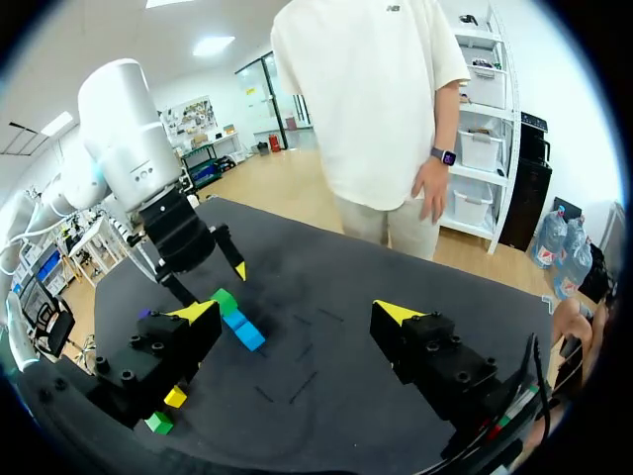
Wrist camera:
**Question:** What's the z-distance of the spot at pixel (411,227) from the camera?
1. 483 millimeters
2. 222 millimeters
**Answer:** 1

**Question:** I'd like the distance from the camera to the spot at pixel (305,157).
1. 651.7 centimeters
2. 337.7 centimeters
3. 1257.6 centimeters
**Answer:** 2

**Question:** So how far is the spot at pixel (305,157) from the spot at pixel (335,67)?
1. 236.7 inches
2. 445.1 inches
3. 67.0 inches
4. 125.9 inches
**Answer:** 4

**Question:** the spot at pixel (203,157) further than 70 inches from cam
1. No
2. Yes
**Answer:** 2

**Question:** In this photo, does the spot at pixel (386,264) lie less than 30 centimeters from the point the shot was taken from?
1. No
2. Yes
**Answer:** 1

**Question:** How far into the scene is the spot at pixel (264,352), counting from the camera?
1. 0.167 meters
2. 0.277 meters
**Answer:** 2

